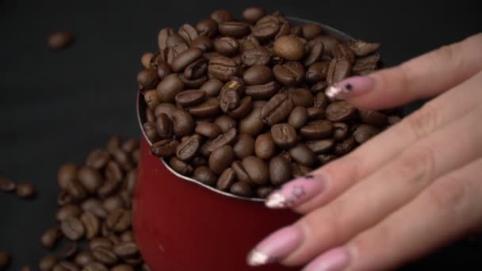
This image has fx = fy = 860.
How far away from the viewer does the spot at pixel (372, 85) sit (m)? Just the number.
0.259
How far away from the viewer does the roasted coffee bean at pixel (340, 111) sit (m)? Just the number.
0.295
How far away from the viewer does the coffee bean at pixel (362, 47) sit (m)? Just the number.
0.317
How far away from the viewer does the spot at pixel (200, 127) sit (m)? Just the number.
0.293
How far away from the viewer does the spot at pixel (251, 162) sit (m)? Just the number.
0.284
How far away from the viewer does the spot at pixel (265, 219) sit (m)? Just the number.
0.287
